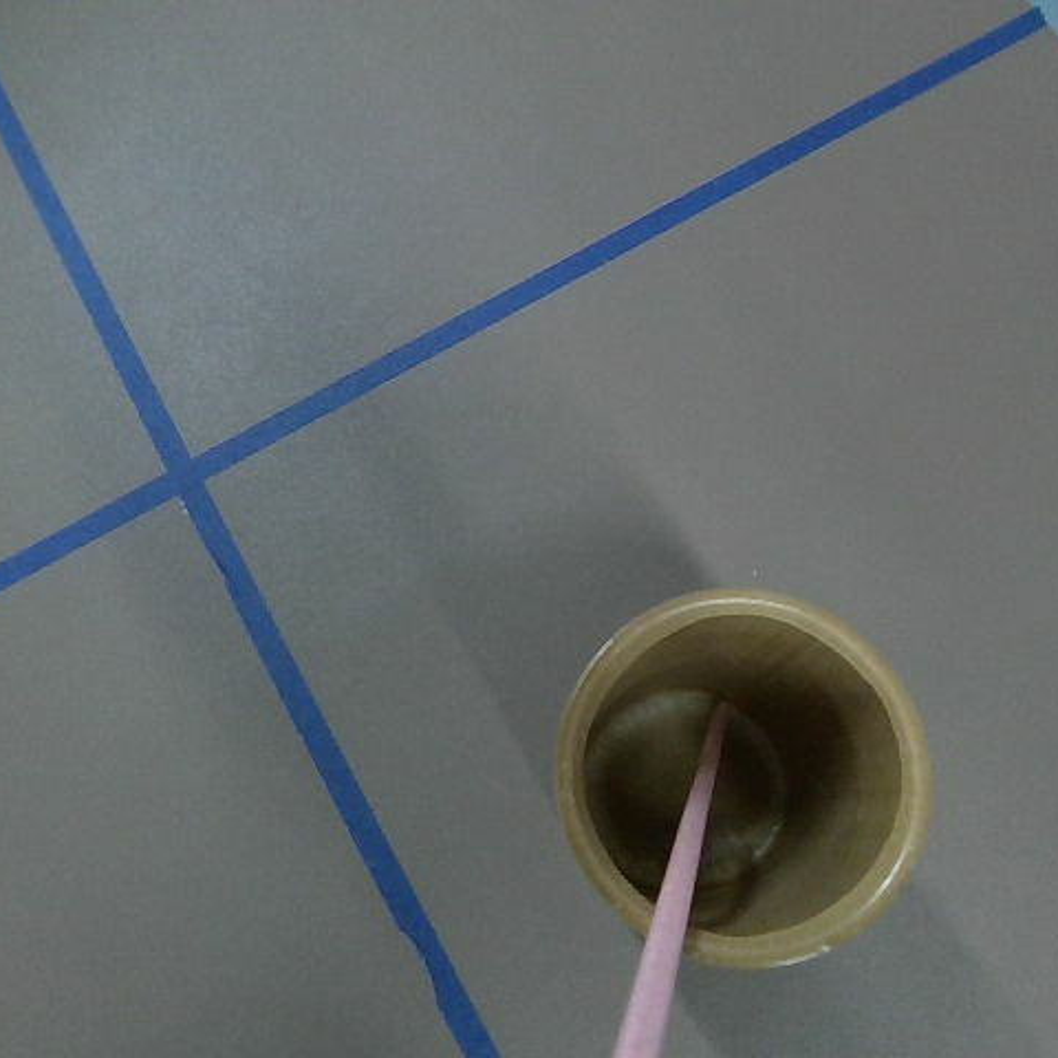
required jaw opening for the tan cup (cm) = 8.0
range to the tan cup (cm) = 26.1
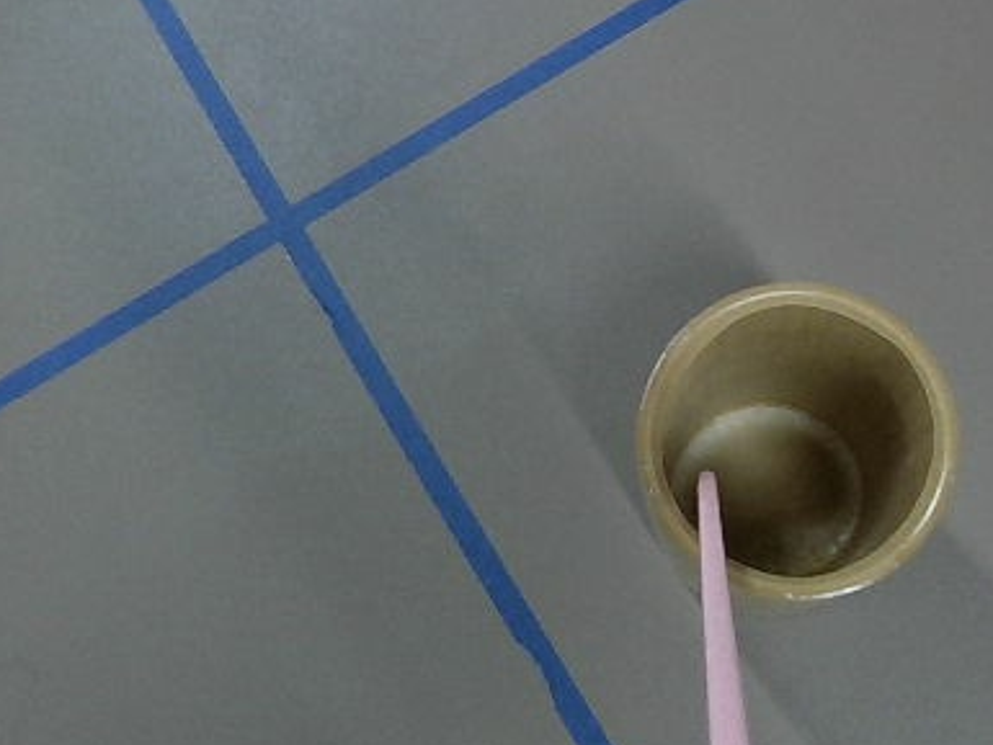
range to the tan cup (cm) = 39.4
